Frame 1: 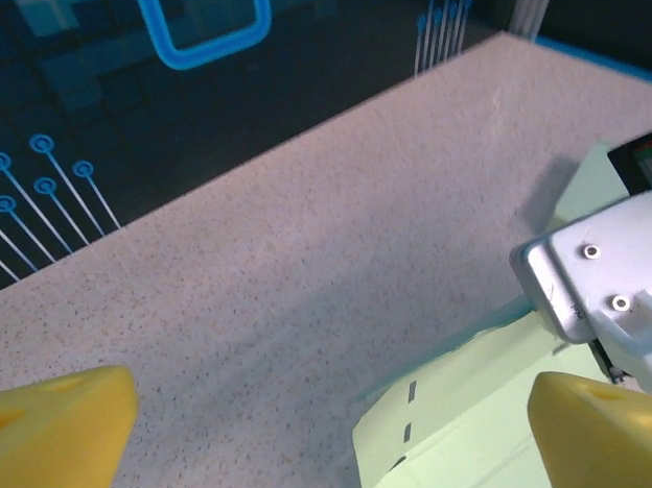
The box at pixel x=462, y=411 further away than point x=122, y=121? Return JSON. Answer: {"value": false}
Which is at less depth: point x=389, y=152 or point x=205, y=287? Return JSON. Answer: {"value": "point x=205, y=287"}
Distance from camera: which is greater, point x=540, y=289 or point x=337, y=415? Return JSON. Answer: {"value": "point x=337, y=415"}
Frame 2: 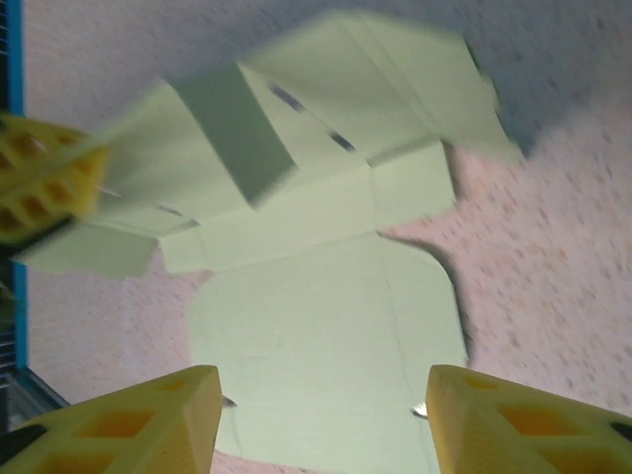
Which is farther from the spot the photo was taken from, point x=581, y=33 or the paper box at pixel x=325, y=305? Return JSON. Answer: {"value": "paper box at pixel x=325, y=305"}
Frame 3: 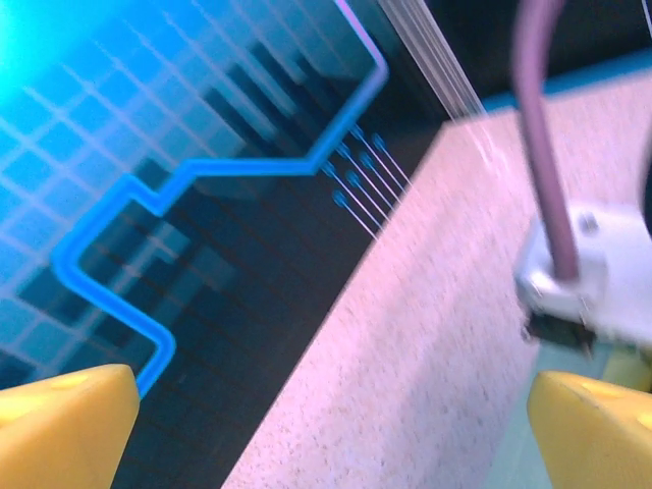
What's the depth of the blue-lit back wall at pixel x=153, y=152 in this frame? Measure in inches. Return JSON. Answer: {"value_in": 16.0}
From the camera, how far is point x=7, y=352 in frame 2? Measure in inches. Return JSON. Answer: {"value_in": 25.2}
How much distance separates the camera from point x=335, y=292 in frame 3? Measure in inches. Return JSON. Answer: {"value_in": 21.2}
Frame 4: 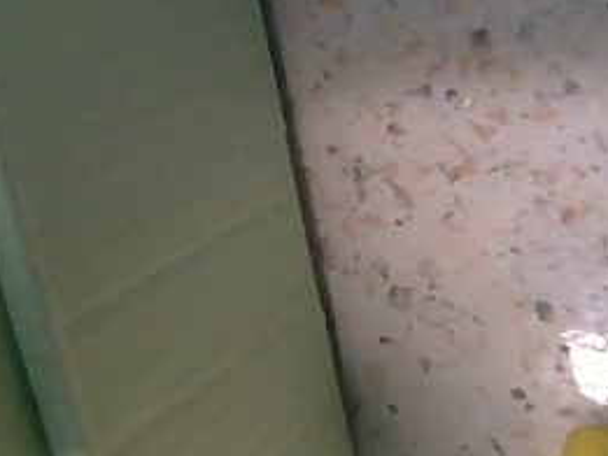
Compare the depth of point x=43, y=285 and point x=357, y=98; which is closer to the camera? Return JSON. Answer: {"value": "point x=43, y=285"}
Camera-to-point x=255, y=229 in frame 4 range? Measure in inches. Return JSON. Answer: {"value_in": 4.3}
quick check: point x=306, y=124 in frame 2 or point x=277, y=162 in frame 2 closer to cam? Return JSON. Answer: {"value": "point x=277, y=162 in frame 2"}
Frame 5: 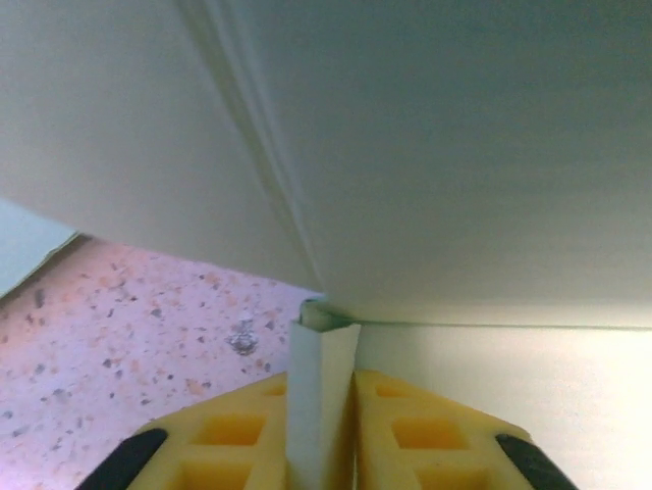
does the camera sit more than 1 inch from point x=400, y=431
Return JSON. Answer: {"value": true}
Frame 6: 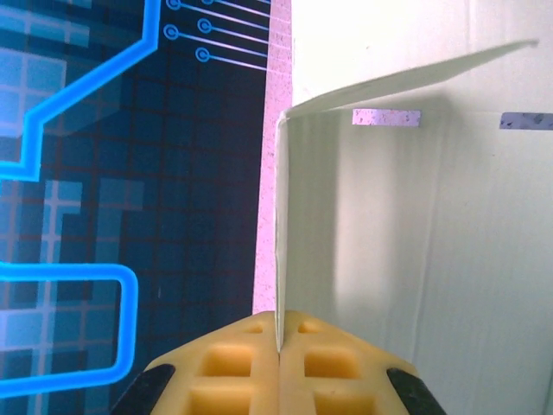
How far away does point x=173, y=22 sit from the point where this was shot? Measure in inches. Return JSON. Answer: {"value_in": 15.8}
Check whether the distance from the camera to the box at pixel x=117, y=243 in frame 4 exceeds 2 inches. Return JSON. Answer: {"value": true}
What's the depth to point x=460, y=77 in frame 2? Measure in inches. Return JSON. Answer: {"value_in": 5.3}
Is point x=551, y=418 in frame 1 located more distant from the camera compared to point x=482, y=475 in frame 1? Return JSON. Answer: {"value": false}
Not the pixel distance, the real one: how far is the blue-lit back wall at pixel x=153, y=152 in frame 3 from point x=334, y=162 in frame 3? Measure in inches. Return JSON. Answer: {"value_in": 9.0}
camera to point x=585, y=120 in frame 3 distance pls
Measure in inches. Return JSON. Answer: {"value_in": 17.9}
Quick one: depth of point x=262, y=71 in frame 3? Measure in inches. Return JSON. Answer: {"value_in": 18.6}
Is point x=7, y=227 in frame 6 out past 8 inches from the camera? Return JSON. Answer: {"value": true}
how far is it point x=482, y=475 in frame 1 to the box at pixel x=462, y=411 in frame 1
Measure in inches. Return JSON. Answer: {"value_in": 1.6}
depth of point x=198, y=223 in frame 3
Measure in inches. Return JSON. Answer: {"value_in": 17.1}
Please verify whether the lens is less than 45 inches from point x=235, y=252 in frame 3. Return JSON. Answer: {"value": true}
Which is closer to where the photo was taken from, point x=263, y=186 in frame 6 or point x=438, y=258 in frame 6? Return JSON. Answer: {"value": "point x=438, y=258 in frame 6"}
